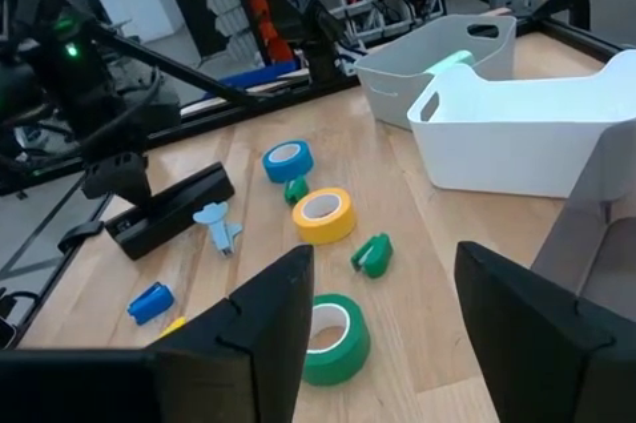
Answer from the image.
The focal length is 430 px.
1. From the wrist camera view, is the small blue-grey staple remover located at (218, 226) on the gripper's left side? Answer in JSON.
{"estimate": true}
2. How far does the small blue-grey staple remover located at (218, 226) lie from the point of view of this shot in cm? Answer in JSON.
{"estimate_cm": 44.1}
